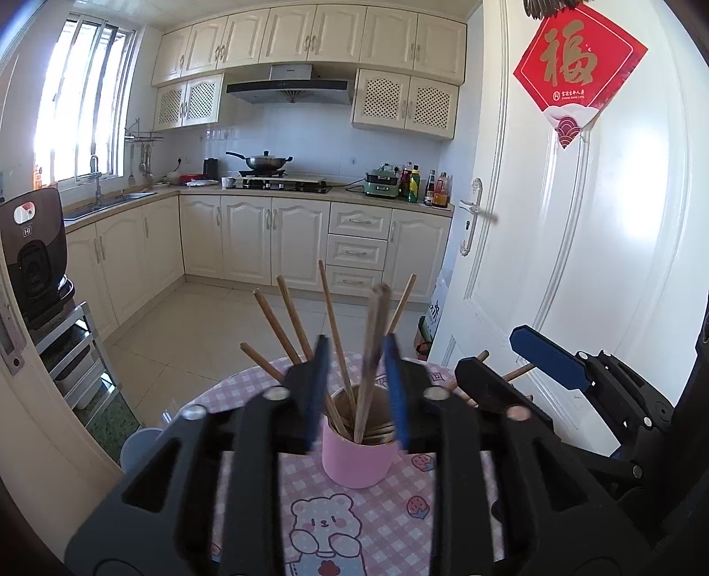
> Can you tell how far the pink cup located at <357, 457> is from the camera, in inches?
Around 8.0 inches.
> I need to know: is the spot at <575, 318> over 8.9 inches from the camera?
yes
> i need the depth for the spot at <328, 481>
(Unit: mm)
I'd estimate 241 millimeters.
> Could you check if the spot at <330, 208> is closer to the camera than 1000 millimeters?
no
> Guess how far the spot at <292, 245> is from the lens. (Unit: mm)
1848 millimeters from the camera.
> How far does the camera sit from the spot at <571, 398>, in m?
Approximately 0.354 meters.
